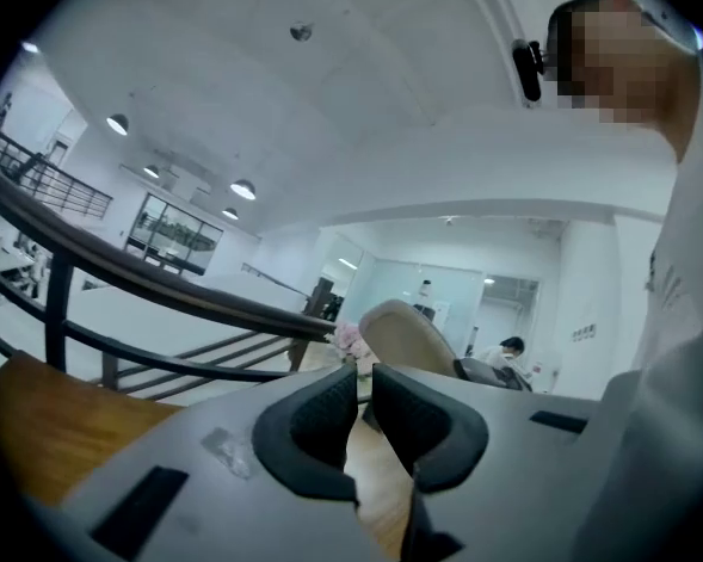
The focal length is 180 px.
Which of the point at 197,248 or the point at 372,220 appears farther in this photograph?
the point at 197,248

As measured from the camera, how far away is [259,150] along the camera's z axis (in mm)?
3186

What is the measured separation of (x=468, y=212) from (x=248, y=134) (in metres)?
4.174

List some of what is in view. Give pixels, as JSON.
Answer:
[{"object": "case", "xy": [228, 451]}]

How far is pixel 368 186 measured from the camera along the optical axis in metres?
2.153

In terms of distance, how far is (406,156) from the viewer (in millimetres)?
1855

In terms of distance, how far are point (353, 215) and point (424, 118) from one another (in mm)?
1600

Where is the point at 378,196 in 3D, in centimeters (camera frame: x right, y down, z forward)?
(31.0, -98.6, 195.6)

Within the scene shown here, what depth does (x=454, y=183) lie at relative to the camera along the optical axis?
4.334 feet

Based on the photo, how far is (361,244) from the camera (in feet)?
13.039

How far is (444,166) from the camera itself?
4.719 ft

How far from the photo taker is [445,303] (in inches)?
112.99

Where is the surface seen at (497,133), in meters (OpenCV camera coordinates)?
(1.377, -1.433, 1.109)

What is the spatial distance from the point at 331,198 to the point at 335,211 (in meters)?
0.412

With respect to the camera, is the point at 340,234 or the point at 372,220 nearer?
the point at 372,220

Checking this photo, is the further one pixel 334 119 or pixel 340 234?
pixel 340 234

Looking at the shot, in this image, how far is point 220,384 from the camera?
149.0cm

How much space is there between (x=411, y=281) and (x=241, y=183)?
148.63 inches
